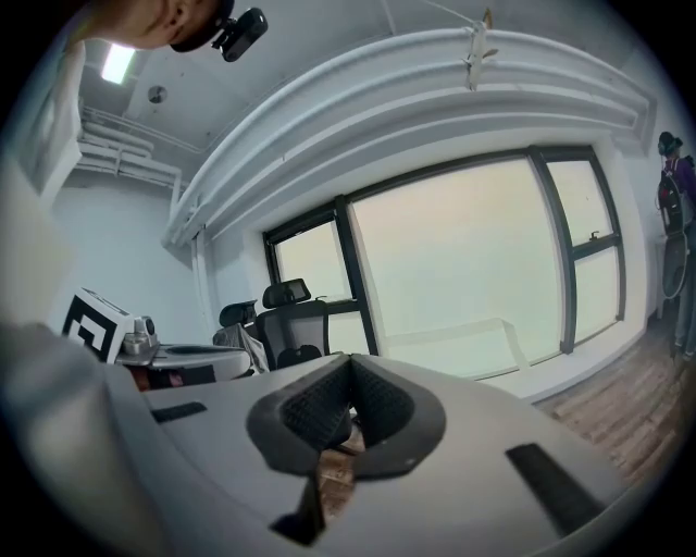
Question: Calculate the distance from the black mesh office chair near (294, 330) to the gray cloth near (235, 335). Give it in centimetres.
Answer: Best guess: 43.7 centimetres.

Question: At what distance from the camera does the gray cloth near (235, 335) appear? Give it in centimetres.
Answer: Close to 98.5 centimetres.

